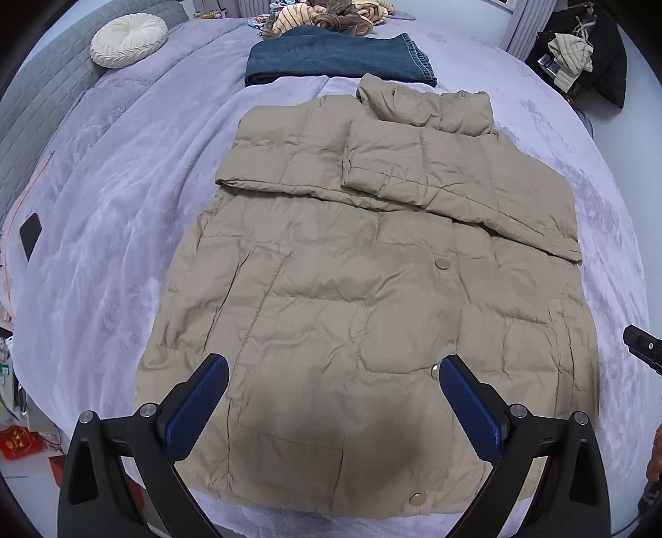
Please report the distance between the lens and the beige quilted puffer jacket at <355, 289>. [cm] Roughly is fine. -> It's roughly 23 cm from the lens.
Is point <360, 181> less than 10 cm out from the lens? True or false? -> false
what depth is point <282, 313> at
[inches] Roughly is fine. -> Roughly 9 in from the viewpoint.
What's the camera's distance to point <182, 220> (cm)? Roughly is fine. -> About 28 cm from the camera.
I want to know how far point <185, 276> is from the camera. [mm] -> Somewhere near 231 mm.
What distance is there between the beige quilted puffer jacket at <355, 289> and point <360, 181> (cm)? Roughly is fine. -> About 13 cm.
